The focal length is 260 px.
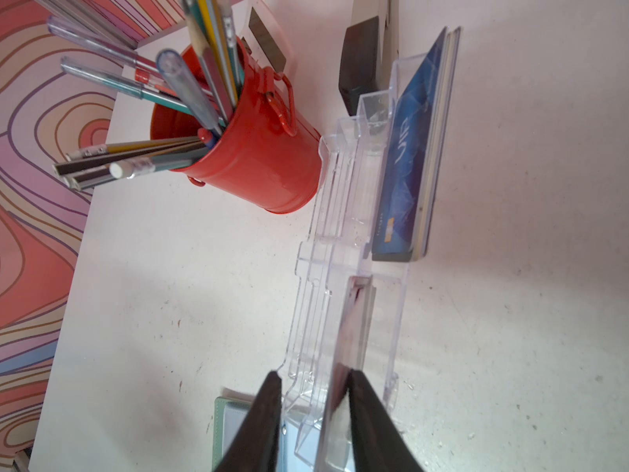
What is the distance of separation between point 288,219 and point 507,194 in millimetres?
179

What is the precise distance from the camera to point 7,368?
432 millimetres

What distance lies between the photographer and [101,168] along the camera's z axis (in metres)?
0.148

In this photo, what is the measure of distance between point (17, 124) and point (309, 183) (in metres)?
0.525

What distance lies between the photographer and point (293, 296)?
0.246 metres

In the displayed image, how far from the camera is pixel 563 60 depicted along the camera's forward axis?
18.0cm

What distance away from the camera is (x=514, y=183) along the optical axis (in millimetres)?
181

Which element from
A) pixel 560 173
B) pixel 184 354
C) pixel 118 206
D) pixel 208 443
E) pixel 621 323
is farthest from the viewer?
pixel 118 206

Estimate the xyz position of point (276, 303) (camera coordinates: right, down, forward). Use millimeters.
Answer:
(-37, 61, 254)

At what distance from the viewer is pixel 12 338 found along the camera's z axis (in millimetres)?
434

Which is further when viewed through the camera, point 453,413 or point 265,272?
point 265,272

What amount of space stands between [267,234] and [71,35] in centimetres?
19.1

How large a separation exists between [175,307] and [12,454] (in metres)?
0.462

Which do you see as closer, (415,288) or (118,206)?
(415,288)

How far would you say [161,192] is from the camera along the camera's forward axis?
37.5 centimetres

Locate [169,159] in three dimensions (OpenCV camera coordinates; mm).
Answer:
(-79, -39, 142)

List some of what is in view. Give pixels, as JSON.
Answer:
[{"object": "credit card", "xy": [353, 319]}]

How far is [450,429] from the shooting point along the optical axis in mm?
175
